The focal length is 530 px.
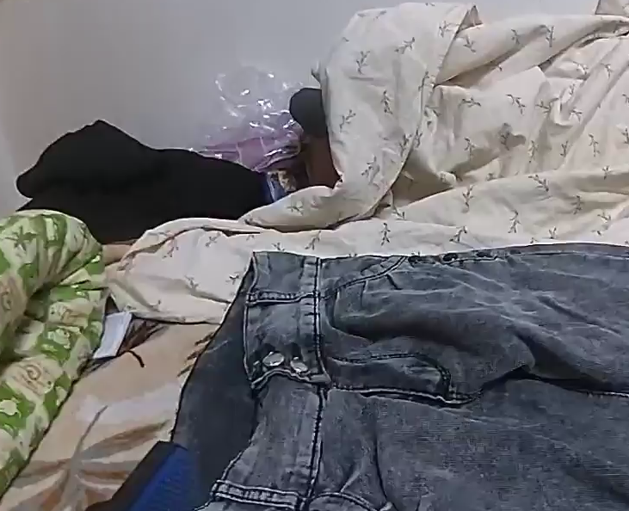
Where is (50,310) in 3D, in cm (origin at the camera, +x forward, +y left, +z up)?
(45.7, 25.4, -4.8)

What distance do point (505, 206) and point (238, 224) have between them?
29.4cm

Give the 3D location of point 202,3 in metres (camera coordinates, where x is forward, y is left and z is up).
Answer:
(0.861, 0.216, 0.449)

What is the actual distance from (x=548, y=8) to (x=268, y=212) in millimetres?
574

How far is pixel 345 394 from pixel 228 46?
0.737 metres

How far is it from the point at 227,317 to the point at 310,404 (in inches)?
6.30

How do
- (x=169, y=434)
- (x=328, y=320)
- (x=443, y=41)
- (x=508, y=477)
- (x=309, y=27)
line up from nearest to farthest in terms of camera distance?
(x=508, y=477)
(x=169, y=434)
(x=328, y=320)
(x=443, y=41)
(x=309, y=27)

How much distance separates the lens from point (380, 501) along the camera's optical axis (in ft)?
0.894

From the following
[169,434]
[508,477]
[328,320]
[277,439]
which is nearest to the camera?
[508,477]

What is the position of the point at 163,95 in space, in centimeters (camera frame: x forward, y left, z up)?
(95.3, 29.6, 30.5)

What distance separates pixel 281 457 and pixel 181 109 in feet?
2.614

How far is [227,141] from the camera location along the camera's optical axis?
2.330ft

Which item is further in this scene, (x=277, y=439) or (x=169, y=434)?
(x=169, y=434)

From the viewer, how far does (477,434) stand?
0.991ft

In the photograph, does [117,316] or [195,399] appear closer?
[195,399]

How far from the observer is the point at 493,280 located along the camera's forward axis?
452 millimetres

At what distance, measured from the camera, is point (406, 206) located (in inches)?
22.23

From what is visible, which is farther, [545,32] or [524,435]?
[545,32]

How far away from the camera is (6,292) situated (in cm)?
38.0

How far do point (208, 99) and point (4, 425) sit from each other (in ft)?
2.367

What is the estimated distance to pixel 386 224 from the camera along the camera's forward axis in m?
0.555

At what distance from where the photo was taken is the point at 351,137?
53.6 cm

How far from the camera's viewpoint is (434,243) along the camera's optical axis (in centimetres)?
53.0
